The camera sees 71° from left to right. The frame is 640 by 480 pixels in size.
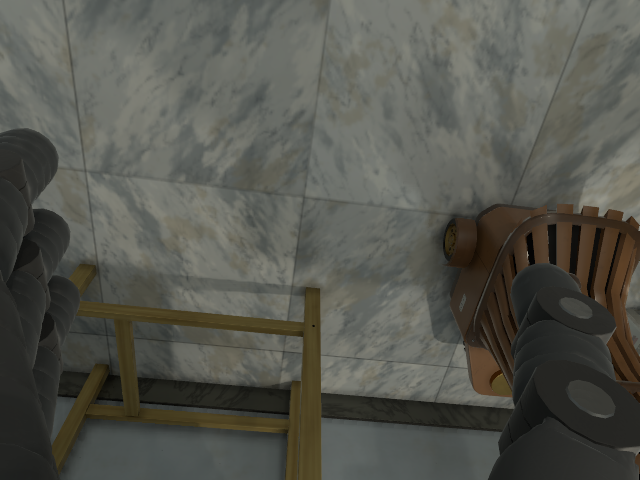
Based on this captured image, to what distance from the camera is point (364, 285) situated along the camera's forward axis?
1.436 m

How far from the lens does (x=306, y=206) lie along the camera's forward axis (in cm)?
129.2

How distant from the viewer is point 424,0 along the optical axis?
1033mm

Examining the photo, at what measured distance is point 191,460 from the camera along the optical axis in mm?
1393

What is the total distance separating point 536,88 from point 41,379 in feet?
4.162

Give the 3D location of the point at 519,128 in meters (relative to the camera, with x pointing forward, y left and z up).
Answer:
(1.186, -0.527, 0.295)

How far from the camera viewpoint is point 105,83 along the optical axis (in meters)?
1.114

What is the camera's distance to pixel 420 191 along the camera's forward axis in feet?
4.179

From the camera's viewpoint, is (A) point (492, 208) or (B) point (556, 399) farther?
(A) point (492, 208)

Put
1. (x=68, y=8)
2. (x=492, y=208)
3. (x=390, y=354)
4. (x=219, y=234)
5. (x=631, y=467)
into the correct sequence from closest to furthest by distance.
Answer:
(x=631, y=467) < (x=68, y=8) < (x=492, y=208) < (x=219, y=234) < (x=390, y=354)

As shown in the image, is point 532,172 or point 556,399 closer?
point 556,399

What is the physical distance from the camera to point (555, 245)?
1.039 meters

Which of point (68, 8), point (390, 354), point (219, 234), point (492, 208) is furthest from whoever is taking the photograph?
point (390, 354)

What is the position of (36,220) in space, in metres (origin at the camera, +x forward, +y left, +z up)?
(0.120, 0.076, 0.005)

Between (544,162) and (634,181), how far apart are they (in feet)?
0.907

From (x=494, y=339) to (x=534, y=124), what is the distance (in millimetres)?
571

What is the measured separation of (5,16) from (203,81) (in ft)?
1.511

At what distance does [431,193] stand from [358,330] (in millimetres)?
541

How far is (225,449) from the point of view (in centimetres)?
144.1

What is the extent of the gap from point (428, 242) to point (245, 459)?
0.891 metres

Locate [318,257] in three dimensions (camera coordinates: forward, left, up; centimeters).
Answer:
(138.0, 0.5, -5.4)

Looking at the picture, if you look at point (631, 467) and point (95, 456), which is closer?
point (631, 467)

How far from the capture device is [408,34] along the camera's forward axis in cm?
106.8
